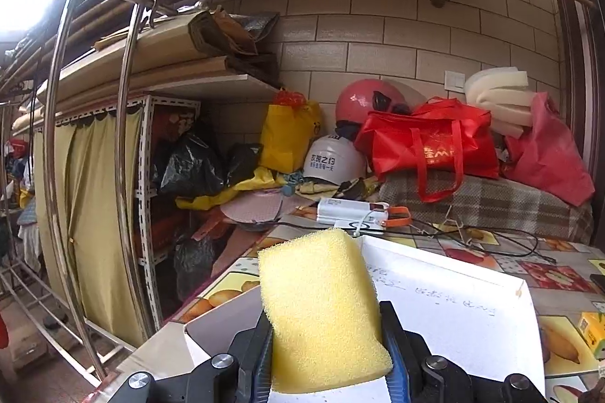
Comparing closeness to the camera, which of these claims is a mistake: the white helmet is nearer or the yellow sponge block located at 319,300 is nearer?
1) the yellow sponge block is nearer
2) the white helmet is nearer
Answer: 2
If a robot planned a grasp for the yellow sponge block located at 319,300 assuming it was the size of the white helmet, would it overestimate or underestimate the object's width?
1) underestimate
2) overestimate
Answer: 2
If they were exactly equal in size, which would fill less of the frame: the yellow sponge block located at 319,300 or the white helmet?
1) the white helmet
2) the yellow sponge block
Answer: 1
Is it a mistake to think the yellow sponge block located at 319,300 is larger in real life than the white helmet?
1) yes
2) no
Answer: 1
